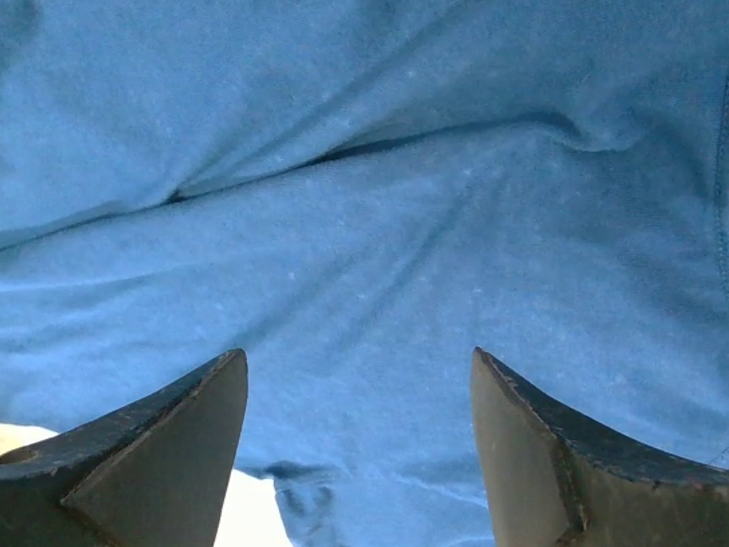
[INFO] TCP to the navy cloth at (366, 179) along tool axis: 0.071 meters
